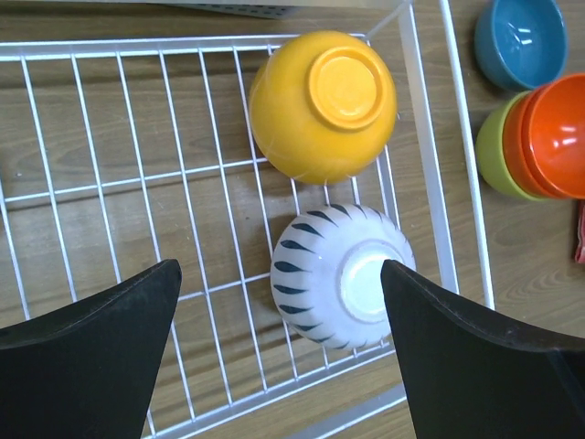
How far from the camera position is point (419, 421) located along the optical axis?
0.107 meters

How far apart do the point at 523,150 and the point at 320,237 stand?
0.221m

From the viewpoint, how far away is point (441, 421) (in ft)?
0.298

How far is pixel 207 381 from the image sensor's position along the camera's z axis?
11.52 inches

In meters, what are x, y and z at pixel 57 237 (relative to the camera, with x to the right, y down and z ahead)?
(-0.172, 0.010, 0.256)

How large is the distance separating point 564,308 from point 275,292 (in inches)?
16.50

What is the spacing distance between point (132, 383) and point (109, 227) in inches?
7.13

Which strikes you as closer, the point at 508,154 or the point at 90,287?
the point at 90,287

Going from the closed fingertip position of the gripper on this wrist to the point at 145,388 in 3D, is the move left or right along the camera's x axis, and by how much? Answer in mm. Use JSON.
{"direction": "left", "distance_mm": 43}

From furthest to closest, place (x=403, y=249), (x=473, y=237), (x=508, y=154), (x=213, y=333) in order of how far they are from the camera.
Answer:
1. (x=473, y=237)
2. (x=508, y=154)
3. (x=213, y=333)
4. (x=403, y=249)

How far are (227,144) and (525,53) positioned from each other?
0.372 m

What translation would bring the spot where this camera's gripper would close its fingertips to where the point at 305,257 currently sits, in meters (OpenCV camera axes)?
(0.014, 0.003, 0.087)

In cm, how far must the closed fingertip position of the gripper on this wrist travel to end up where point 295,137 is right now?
11.2

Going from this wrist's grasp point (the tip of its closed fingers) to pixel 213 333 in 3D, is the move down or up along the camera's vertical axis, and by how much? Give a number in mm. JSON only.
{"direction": "down", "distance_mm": 67}

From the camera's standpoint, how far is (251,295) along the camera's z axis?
0.308m

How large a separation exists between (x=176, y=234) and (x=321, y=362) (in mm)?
175

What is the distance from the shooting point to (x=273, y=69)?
0.766 ft

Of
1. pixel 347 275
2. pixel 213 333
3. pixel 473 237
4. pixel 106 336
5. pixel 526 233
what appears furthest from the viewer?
pixel 526 233

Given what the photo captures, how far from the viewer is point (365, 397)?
34.8 cm

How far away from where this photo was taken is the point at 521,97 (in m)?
0.347

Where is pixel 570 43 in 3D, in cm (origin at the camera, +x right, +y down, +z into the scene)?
(36.6, -23.9, 47.0)

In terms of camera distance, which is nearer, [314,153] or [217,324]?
[314,153]

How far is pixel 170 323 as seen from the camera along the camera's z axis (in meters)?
0.139

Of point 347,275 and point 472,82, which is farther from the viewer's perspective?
point 472,82

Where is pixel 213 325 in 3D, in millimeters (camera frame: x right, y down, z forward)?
(-63, 79, 278)

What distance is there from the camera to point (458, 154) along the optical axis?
15.59 inches

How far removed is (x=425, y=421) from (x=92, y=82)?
0.978ft
